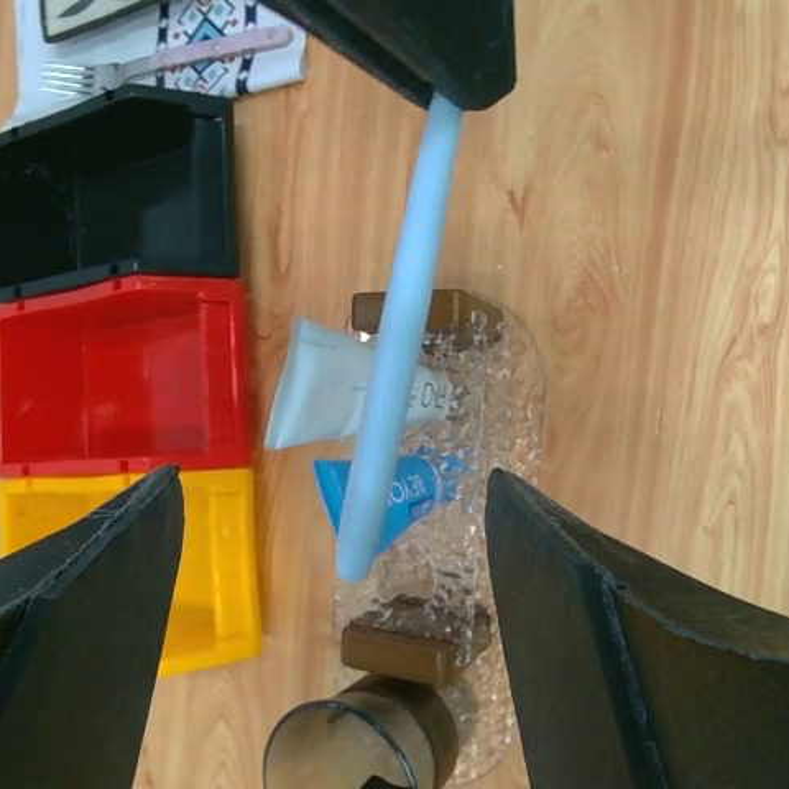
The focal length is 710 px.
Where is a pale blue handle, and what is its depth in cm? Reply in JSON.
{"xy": [426, 206], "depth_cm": 14.5}
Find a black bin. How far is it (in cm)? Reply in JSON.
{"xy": [107, 176], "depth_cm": 54.7}
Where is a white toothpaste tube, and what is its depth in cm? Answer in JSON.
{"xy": [319, 395], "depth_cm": 27.1}
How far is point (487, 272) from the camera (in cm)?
41.4
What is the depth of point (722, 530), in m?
0.355
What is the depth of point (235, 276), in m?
0.460
